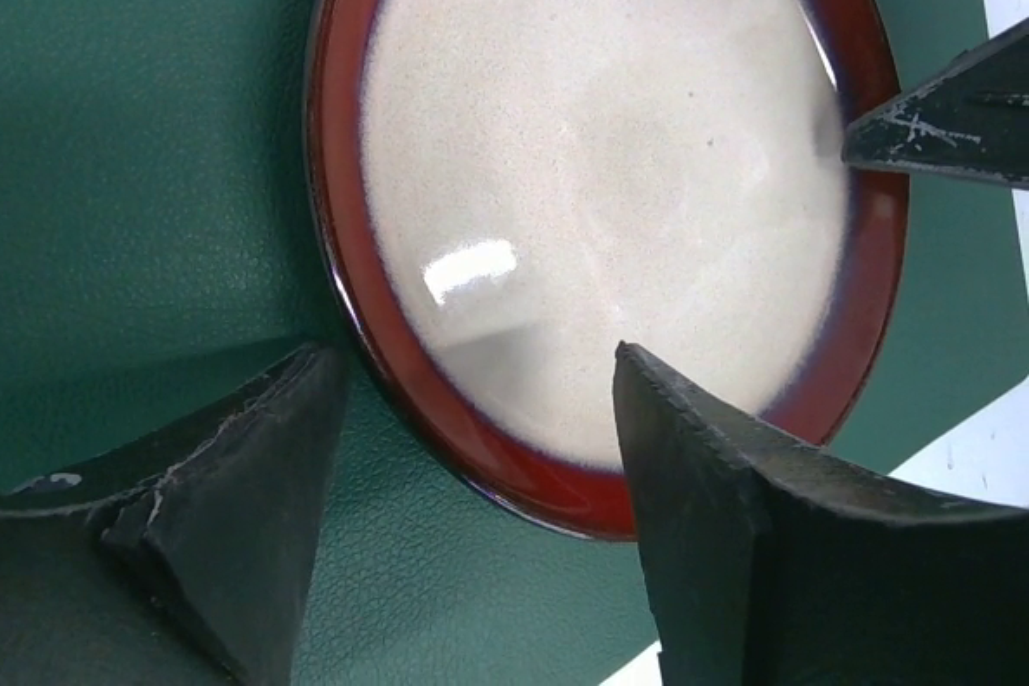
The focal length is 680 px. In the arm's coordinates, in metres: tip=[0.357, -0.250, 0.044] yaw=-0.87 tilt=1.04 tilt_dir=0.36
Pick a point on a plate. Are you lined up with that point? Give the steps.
Plate: at (591, 70)
Going straight down, the gripper lands at: (449, 356)
Error right in the image ≈ 0.040 m
Error up in the image ≈ 0.076 m
Image right, in the arm's axes = (cos(yaw), sin(yaw)) = (cos(-0.87), sin(-0.87)) = (0.645, -0.764)
Image up, in the arm's axes = (-sin(yaw), cos(yaw)) = (0.764, 0.645)
Move = error right * image right + error up * image up = 0.040 * (0.645, -0.764) + 0.076 * (0.764, 0.645) = (0.084, 0.018) m
Target = tip + move = (0.357, -0.250) + (0.084, 0.018) = (0.441, -0.232) m
Length of the move = sqrt(0.084^2 + 0.018^2) = 0.086 m
Lined up (within 0.02 m)? 0.086 >= 0.02, so no
